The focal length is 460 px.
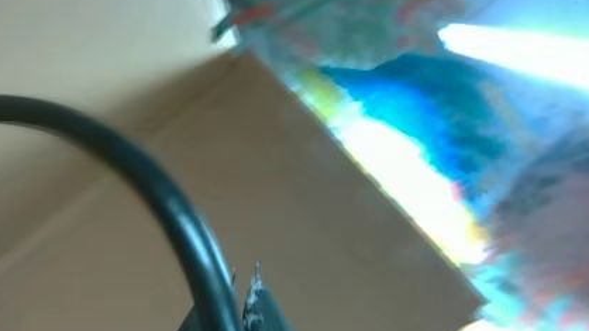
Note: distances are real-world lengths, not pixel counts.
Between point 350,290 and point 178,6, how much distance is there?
1.824 feet

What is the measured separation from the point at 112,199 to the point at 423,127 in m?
1.850

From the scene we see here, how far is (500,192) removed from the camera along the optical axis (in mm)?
2328

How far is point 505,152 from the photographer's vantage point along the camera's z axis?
234.2 centimetres

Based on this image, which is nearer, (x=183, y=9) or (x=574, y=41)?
(x=183, y=9)

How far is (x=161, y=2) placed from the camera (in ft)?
2.001

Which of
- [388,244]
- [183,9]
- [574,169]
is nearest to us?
[183,9]

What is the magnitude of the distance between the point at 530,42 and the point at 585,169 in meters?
0.643

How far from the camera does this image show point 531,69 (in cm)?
236.1

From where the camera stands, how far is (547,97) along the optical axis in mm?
2334

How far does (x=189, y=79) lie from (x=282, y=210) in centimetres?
30.2

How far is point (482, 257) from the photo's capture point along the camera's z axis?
2305mm

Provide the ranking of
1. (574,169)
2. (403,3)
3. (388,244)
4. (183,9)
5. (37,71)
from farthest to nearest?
(403,3)
(574,169)
(388,244)
(183,9)
(37,71)

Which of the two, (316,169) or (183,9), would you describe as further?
(316,169)

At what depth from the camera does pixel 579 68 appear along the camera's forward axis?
86.61 inches

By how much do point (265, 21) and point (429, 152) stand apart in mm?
1155

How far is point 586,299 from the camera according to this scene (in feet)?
7.277

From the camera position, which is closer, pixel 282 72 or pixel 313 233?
pixel 313 233

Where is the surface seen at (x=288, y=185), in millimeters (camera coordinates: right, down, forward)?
(-14, 36, 862)

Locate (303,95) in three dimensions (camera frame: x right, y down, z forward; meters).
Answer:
(0.044, -0.389, 2.530)

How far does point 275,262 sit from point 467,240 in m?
1.727

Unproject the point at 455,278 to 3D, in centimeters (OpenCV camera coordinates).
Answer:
(27.5, 19.3, 83.3)

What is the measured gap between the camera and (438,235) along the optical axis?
7.711ft
